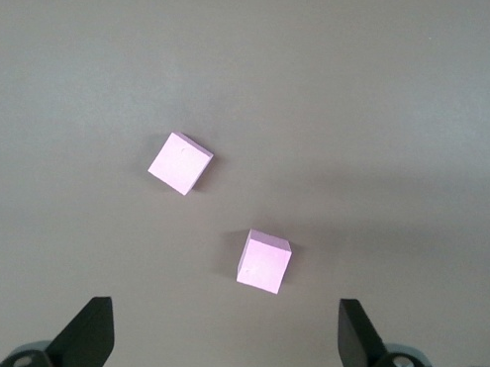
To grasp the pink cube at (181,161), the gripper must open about 59 mm.
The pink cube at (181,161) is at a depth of 516 mm.
